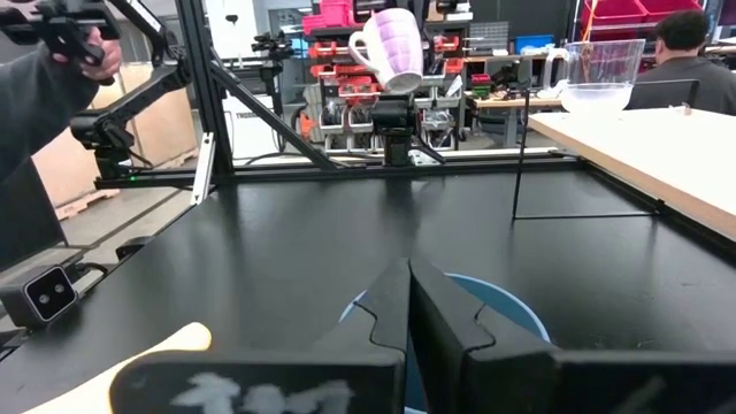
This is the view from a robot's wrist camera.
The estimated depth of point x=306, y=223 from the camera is 56 cm.
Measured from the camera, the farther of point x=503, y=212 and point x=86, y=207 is point x=86, y=207.
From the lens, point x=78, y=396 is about 27 cm away.
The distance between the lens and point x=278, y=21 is 337 cm.
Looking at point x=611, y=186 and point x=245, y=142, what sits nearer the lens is point x=611, y=186.
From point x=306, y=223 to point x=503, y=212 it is 30 cm.
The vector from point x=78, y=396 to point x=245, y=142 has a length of 311 cm.
